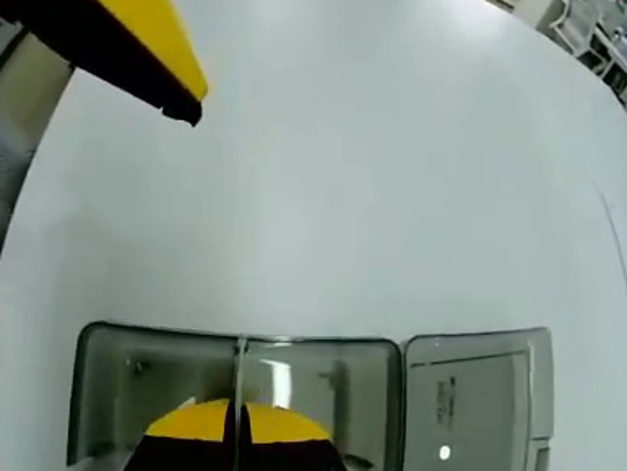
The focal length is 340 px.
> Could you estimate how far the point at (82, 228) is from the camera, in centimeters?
15.1 centimeters
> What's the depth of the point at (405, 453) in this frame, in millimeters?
118 millimeters
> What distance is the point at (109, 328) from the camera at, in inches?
3.8 inches
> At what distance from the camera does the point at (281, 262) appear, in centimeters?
17.3 centimeters
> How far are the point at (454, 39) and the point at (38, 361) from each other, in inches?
19.6 inches
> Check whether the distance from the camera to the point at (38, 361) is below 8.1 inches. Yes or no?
yes
